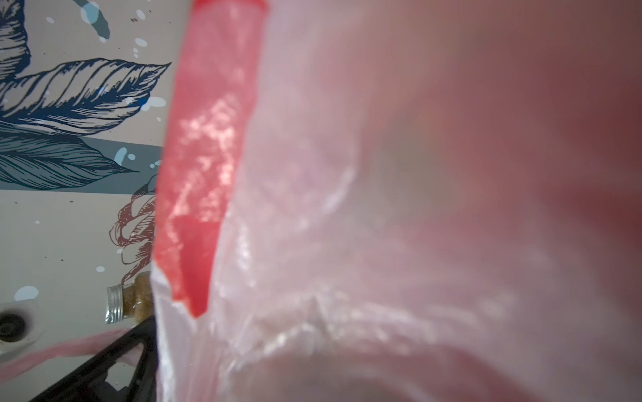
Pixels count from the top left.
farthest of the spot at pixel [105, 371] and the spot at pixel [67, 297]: the spot at pixel [67, 297]
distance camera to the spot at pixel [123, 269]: 0.419 m
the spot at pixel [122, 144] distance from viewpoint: 0.384 m
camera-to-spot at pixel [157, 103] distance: 0.406 m
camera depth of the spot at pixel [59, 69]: 0.322 m
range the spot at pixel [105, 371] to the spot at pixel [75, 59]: 0.415 m
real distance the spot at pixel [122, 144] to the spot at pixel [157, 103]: 0.091 m
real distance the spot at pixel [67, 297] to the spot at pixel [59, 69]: 0.337 m
